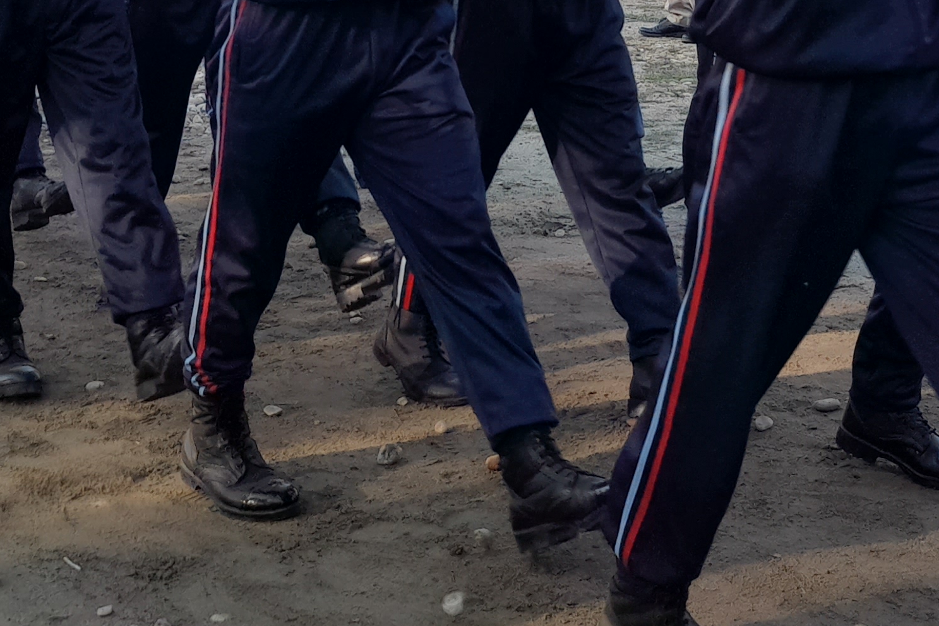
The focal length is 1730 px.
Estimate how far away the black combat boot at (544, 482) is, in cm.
381.1
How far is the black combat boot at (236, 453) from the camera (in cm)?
420.7
